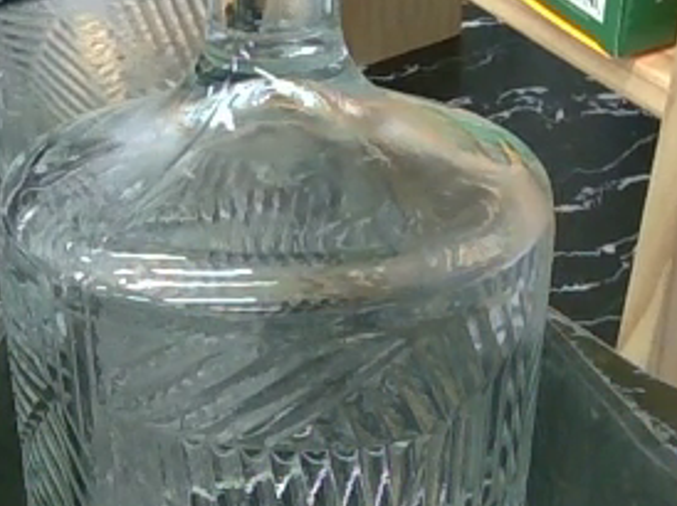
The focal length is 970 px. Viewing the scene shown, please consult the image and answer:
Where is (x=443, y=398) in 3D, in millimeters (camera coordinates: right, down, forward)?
(11, 15, 105)

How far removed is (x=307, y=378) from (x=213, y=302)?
1.2 centimetres

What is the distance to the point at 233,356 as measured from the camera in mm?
98

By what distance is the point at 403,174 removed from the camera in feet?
0.346

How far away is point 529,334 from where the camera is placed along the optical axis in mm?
113

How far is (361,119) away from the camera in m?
0.109

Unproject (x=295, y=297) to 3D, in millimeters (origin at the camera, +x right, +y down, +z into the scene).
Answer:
(-4, 4, 97)

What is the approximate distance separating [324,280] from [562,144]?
22.00 inches

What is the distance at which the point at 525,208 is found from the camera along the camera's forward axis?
0.111 meters

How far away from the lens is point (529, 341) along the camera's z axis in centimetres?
11.3

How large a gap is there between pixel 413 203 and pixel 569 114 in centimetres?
57.9

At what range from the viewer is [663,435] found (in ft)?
0.303

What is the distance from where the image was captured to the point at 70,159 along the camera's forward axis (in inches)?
4.30

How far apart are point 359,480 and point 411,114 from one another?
41mm

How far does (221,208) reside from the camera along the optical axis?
101mm

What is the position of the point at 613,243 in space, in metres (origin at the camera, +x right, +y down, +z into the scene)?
(0.156, -0.006, 0.558)

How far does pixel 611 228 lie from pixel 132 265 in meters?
0.503
